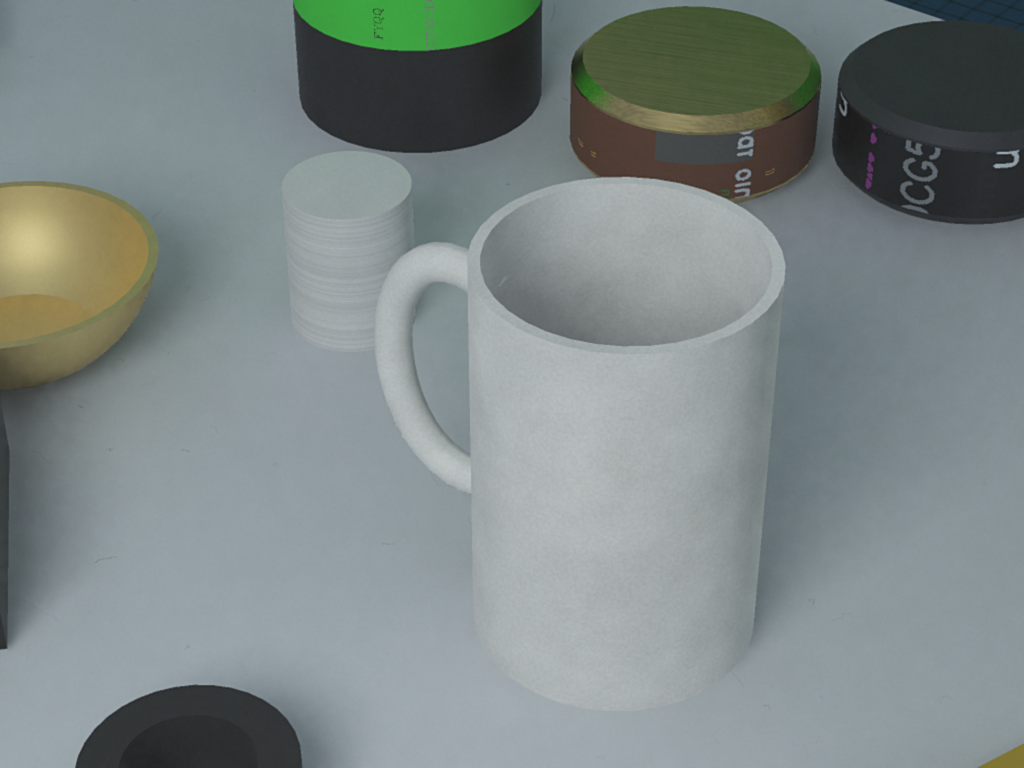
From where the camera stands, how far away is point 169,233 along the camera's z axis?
711 millimetres

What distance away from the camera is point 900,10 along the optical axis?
2.742 ft

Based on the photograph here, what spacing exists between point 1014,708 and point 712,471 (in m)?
0.107

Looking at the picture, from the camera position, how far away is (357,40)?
28.72 inches

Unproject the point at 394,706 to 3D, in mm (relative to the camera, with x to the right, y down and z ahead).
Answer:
(-29, 80, 538)

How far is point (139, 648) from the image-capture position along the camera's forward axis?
1.821 ft

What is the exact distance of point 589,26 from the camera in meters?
0.826

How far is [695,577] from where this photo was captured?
20.31 inches

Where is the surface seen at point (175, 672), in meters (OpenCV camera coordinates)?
(-0.085, 0.073, 0.548)

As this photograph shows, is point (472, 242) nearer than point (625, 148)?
Yes

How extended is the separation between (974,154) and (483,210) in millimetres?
161

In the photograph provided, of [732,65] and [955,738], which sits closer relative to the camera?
[955,738]

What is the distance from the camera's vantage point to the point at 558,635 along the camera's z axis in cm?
52.6

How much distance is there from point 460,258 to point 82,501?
0.145 meters

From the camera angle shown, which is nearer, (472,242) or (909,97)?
(472,242)

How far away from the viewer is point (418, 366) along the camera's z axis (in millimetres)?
652

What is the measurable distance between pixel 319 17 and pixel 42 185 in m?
0.119

